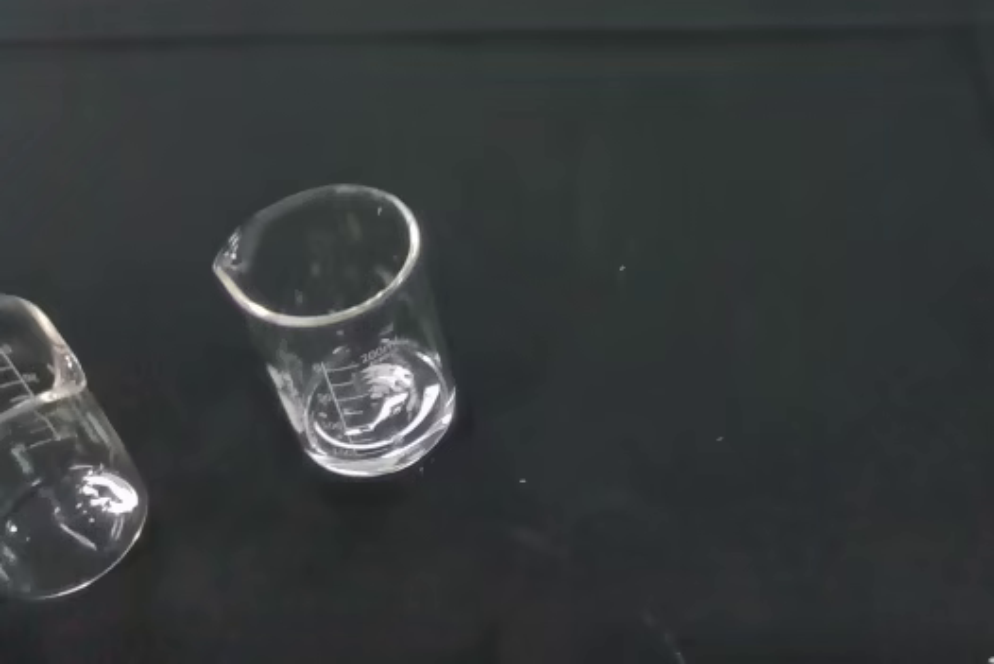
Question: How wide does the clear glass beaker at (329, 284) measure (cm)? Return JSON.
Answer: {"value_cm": 6.2}

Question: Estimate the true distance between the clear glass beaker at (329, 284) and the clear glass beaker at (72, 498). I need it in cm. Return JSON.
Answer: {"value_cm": 11.4}

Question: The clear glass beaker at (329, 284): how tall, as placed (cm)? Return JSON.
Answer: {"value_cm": 9.6}

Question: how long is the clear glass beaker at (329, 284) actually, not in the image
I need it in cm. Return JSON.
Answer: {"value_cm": 11.2}

